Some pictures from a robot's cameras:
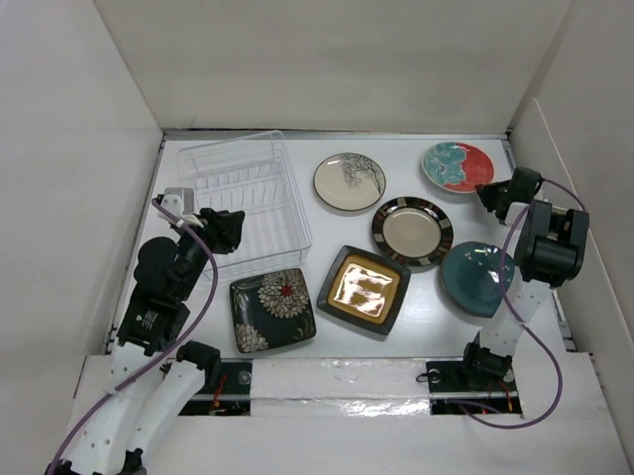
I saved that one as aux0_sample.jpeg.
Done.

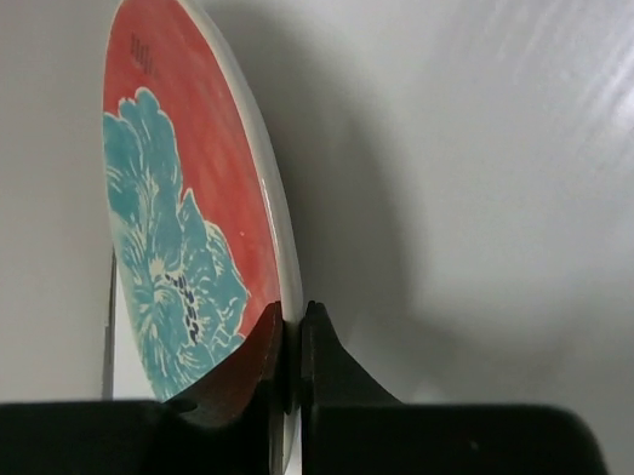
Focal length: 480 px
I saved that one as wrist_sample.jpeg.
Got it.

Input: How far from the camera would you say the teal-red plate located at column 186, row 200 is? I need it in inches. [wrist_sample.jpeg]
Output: About 8.6 inches.
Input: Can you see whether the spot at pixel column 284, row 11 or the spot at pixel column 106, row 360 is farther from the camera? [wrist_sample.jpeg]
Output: The spot at pixel column 106, row 360 is more distant.
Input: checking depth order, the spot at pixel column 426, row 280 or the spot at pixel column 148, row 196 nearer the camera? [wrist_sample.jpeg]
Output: Closer: the spot at pixel column 426, row 280
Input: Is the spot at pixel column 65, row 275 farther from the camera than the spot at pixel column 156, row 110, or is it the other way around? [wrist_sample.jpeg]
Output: The spot at pixel column 65, row 275 is more distant.
